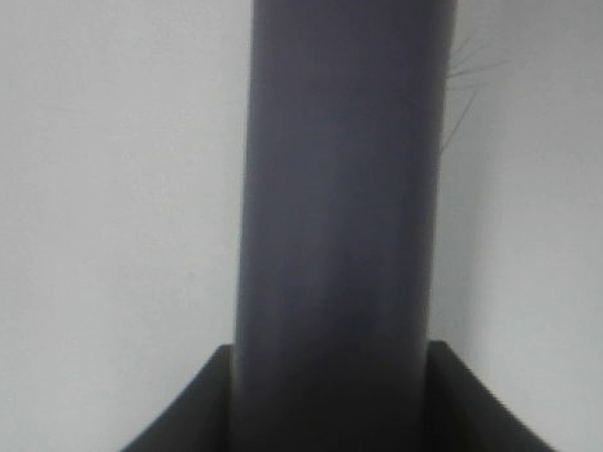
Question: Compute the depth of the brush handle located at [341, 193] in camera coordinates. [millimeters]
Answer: 88 mm, roughly.

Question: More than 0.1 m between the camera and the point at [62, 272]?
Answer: yes

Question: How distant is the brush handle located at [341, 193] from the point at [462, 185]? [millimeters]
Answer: 139 mm or so.

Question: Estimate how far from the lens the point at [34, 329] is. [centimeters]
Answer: Around 23.6 cm.

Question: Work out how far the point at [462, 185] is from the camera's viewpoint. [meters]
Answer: It's roughly 0.218 m from the lens.

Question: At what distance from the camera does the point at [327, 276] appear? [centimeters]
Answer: It's about 8.9 cm away.

